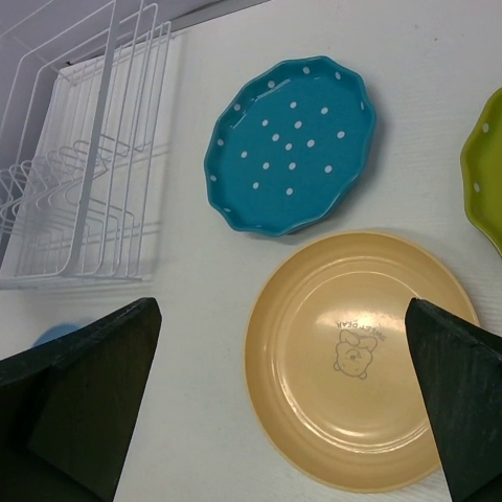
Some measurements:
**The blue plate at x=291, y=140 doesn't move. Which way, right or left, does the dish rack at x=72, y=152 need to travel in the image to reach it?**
Right

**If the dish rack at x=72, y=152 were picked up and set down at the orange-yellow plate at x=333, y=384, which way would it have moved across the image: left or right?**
Right

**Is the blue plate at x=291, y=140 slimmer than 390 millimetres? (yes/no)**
Yes

